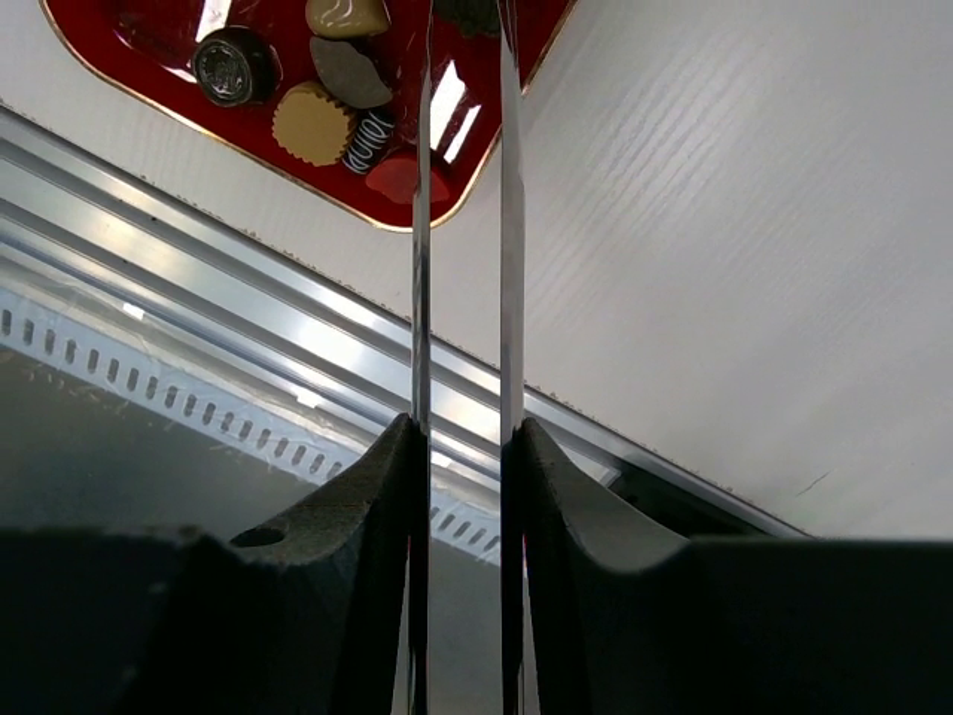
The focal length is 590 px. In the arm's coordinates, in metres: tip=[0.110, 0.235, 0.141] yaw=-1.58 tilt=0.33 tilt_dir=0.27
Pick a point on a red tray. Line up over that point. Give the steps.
Red tray: at (137, 43)
Going straight down, the gripper lands at: (500, 245)
Error right in the image ≈ -0.141 m
Error up in the image ≈ 0.079 m
Image right, in the arm's axes = (cos(yaw), sin(yaw)) = (cos(-1.58), sin(-1.58)) = (-0.009, -1.000)
Image up, in the arm's axes = (-sin(yaw), cos(yaw)) = (1.000, -0.009)
Move = error right · image right + error up · image up = -0.141 · (-0.009, -1.000) + 0.079 · (1.000, -0.009) = (0.080, 0.140) m
New position = tip + move = (0.110, 0.235) + (0.080, 0.140) = (0.190, 0.375) m
Distance to move = √(0.080² + 0.140²) = 0.161 m
Lined up already (within 0.02 m)? 0.161 ≥ 0.02, so no
